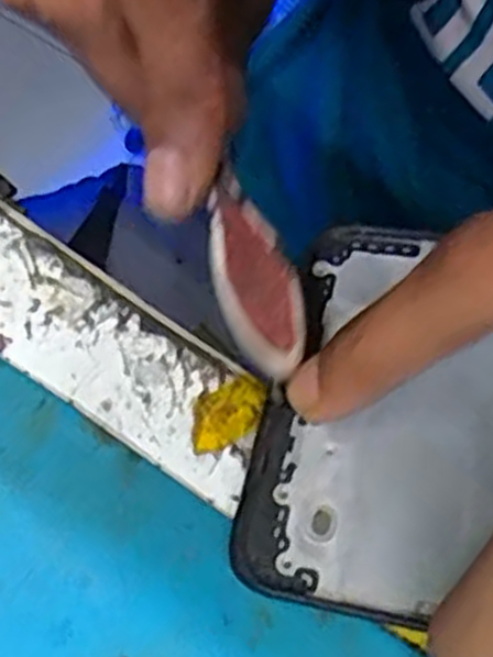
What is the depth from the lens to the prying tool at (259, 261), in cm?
15.2
